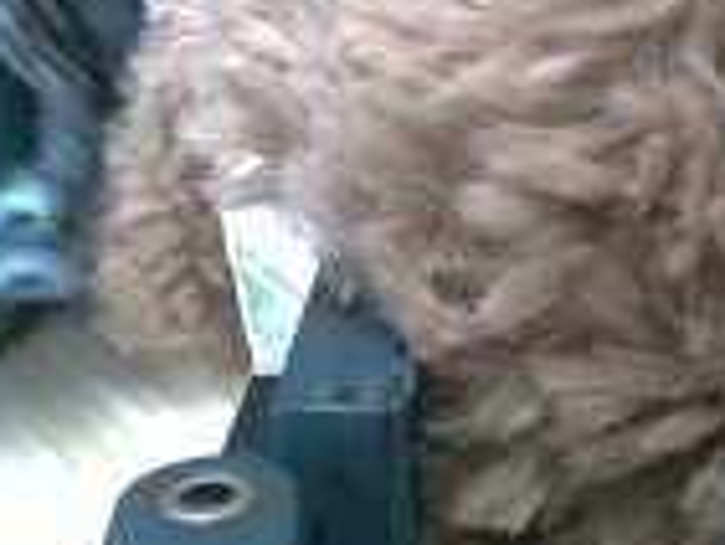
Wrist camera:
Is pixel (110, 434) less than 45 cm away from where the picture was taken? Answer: yes
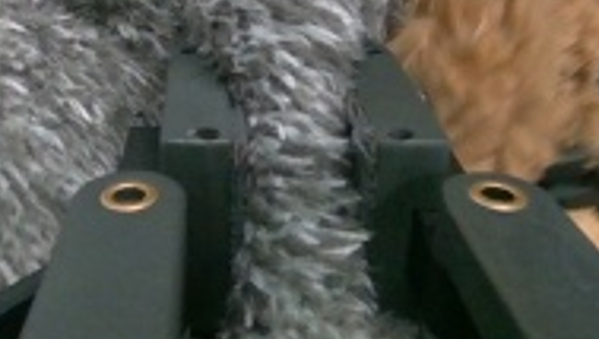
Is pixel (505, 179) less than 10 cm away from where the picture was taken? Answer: yes
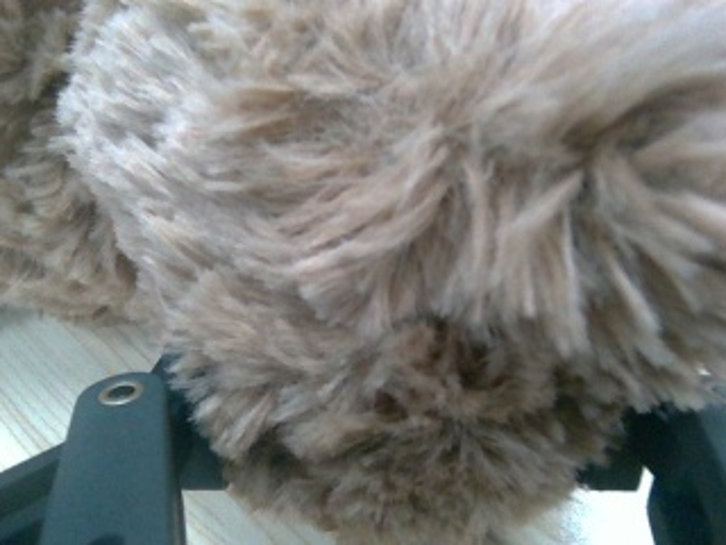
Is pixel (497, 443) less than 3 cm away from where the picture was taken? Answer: no
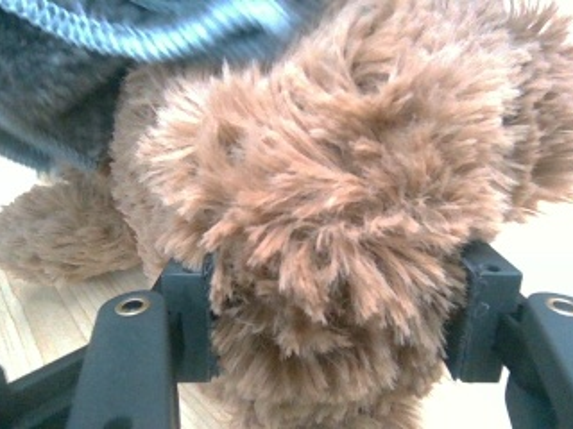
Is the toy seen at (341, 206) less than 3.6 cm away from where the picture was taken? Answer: no
